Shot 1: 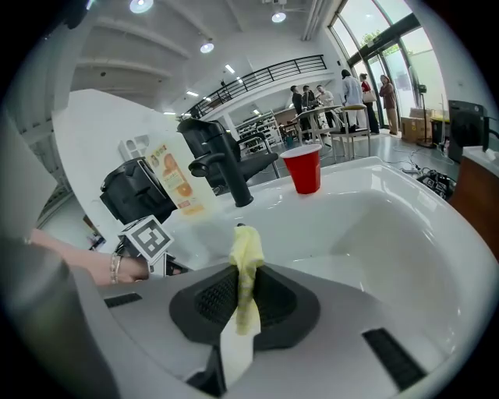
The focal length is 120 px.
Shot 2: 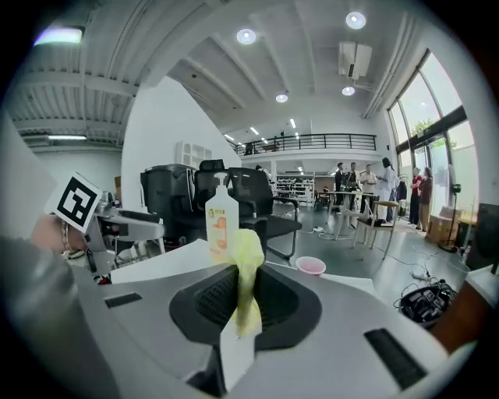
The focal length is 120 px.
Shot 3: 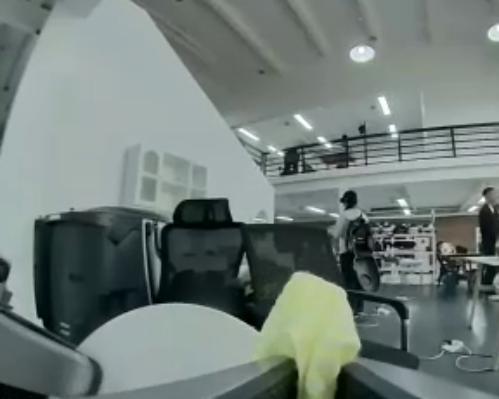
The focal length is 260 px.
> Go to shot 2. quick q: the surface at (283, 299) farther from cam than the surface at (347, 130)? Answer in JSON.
{"estimate": false}
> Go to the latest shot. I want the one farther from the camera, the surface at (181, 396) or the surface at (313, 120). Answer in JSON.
{"estimate": "surface at (313, 120)"}
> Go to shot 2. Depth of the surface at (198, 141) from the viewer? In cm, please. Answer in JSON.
{"estimate_cm": 280.1}
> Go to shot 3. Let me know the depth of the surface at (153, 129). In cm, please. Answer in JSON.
{"estimate_cm": 298.9}
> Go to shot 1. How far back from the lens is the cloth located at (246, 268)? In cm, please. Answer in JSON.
{"estimate_cm": 8.7}
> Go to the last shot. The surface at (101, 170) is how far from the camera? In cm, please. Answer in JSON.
{"estimate_cm": 250.1}
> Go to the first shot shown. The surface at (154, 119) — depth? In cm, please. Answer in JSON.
{"estimate_cm": 20.1}
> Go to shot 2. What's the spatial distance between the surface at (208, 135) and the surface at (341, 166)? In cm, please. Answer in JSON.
{"estimate_cm": 425.3}
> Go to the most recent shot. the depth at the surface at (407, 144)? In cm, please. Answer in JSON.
{"estimate_cm": 527.1}
